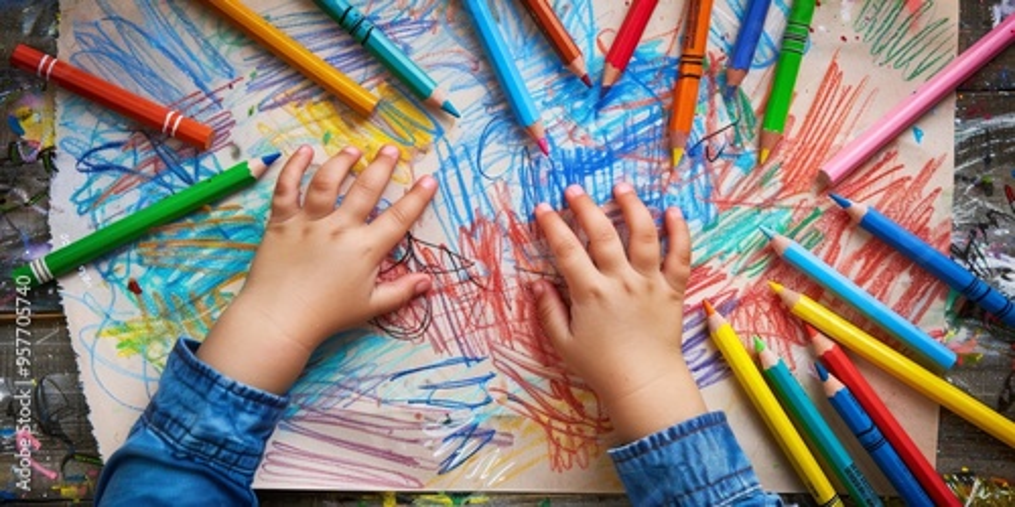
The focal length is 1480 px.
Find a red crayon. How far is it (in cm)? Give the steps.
Pixel: (112, 96)
Endpoints: (11, 53), (210, 140)
Size in pixels = √((210 − 11)² + (140 − 53)²) = 217 px
Real size ≈ 12.1 cm
Distance = focal length × real size / size in pixels = 1480 × 12.1 / 217 = 82.5 cm
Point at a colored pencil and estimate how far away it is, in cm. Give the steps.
Pixel: (143, 222)
Endpoints: (15, 278), (277, 159)
Size in pixels = √((277 − 15)² + (278 − 159)²) = 288 px
Real size ≈ 16.0 cm
Distance = focal length × real size / size in pixels = 1480 × 16.0 / 288 = 82.2 cm
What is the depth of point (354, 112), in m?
0.831
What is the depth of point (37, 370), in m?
0.831
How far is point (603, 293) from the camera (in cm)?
80.1
